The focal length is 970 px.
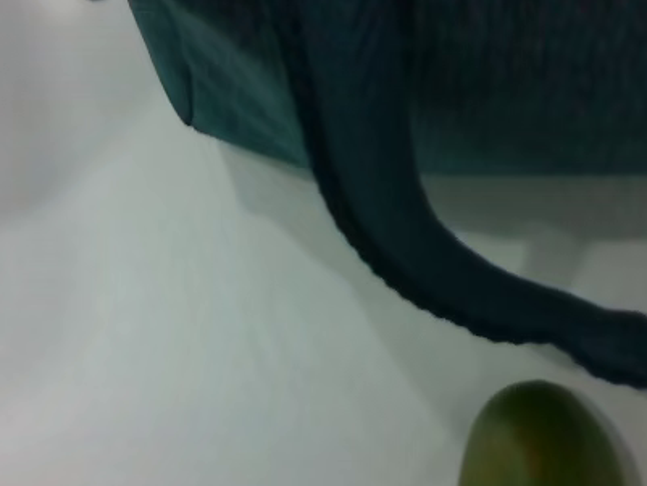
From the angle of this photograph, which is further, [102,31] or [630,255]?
[102,31]

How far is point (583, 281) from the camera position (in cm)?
27.1

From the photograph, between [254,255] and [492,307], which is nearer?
[492,307]

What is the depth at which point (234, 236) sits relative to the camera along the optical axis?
29.6 centimetres

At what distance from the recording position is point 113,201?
1.005 feet

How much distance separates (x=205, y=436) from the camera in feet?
0.89

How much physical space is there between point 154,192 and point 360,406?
0.310ft

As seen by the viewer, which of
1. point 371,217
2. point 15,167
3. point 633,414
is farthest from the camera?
point 15,167

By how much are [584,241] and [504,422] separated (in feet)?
0.23

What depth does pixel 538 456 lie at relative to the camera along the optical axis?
21.8 cm

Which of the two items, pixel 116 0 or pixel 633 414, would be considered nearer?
pixel 633 414

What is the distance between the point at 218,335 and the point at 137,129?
0.08m

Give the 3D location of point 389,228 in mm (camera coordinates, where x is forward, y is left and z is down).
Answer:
(167, -11, -3)

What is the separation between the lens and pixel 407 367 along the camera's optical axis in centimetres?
27.2

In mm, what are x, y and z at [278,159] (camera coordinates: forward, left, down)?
(304, 14, -26)

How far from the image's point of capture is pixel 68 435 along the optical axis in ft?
0.91

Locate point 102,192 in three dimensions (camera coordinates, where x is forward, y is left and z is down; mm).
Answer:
(308, 69, -15)

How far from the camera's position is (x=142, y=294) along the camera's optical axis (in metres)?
0.29

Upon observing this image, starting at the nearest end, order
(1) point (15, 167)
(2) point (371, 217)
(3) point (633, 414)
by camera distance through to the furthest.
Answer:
(2) point (371, 217), (3) point (633, 414), (1) point (15, 167)

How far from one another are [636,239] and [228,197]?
0.397ft

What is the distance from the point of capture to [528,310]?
187mm

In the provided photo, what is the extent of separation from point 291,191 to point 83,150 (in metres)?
0.07

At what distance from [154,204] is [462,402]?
11.3cm
